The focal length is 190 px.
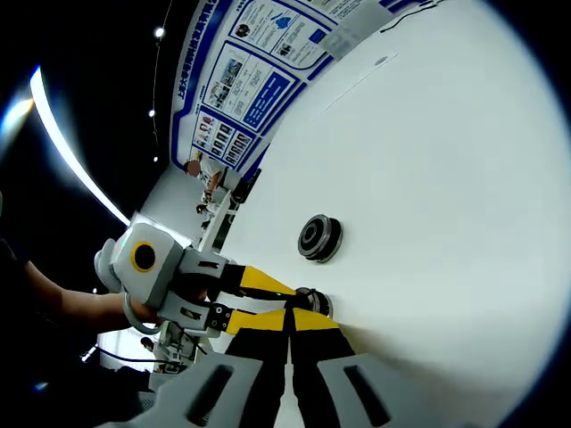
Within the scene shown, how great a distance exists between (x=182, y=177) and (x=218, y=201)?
2.750 metres

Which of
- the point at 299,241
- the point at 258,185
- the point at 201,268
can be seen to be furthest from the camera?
the point at 258,185

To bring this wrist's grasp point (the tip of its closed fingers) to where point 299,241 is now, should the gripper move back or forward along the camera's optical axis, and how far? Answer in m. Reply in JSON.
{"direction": "forward", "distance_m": 0.056}

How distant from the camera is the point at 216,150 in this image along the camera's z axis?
10.741ft

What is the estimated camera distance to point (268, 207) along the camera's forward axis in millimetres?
395

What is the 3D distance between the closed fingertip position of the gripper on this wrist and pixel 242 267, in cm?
5.8

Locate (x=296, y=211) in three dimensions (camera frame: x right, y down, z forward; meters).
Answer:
(0.011, -0.012, 0.263)

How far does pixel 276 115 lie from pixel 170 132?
2373mm

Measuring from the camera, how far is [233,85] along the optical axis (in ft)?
6.358

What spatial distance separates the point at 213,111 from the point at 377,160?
10.019ft

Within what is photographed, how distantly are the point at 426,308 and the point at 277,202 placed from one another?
12.15 inches

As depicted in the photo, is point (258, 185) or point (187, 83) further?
point (187, 83)

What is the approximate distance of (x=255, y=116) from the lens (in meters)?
2.387

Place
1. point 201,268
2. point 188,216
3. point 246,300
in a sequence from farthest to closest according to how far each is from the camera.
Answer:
point 188,216, point 246,300, point 201,268

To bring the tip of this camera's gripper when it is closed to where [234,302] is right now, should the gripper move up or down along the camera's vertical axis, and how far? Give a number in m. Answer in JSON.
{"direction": "down", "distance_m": 0.085}

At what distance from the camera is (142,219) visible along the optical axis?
11.760ft

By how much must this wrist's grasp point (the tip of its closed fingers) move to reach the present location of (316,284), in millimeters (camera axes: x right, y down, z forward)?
(20, -5, 32)

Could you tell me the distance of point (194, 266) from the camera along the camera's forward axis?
154mm

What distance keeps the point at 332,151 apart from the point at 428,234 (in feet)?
0.664

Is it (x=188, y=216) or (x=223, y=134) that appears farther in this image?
(x=188, y=216)

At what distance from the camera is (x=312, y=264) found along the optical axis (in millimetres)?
176

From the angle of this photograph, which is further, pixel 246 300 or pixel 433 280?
pixel 246 300

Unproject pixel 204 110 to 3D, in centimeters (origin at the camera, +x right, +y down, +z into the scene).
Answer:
(-133.7, -175.2, 240.9)

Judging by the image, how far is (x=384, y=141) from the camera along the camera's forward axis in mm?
164

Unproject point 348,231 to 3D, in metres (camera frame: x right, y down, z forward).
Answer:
(0.051, 0.009, 0.156)

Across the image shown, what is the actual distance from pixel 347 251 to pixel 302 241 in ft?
0.149

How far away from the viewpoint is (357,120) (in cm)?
23.5
